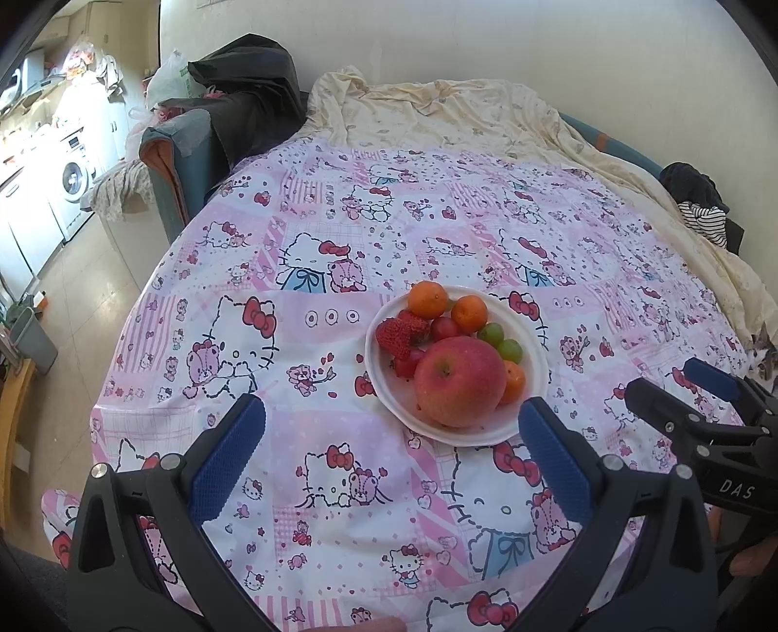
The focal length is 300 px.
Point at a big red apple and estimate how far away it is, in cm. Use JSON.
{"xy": [460, 382], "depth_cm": 22.5}
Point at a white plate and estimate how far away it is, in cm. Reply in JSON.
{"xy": [533, 355], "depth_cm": 31.2}
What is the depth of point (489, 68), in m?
1.129
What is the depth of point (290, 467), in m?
0.209
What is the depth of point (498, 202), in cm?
55.2
